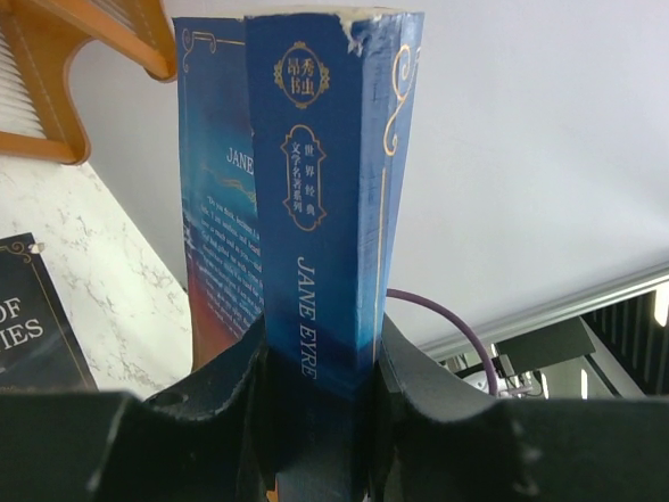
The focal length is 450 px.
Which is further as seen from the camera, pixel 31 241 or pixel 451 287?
pixel 451 287

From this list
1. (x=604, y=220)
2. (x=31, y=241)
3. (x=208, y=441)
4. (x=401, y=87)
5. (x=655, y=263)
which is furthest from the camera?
(x=655, y=263)

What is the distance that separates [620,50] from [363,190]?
28.50 inches

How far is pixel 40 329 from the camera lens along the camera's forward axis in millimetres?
327

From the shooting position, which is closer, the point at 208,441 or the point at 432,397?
the point at 208,441

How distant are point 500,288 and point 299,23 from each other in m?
0.853

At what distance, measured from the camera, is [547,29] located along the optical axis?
1.936ft

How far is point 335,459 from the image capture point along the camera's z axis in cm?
10.2

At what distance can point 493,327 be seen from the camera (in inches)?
35.36

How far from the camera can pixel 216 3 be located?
0.522m

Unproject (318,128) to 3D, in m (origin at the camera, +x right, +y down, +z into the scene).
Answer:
(-0.003, -0.019, 0.070)

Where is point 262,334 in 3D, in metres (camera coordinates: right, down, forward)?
(-0.018, 0.020, 0.109)

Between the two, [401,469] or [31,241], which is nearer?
[401,469]

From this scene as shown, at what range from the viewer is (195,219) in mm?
153

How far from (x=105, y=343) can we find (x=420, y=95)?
50.1 centimetres

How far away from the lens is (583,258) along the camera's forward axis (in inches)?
32.82

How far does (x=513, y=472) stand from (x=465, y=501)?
0.014 meters

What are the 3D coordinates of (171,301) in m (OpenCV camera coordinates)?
(-0.231, 0.071, 0.626)

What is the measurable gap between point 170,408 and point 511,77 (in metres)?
0.672

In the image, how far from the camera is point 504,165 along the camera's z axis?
69.9 cm

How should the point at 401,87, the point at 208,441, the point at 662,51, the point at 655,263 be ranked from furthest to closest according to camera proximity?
1. the point at 655,263
2. the point at 662,51
3. the point at 401,87
4. the point at 208,441

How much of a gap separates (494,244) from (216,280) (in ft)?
2.330

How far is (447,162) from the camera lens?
68.2cm
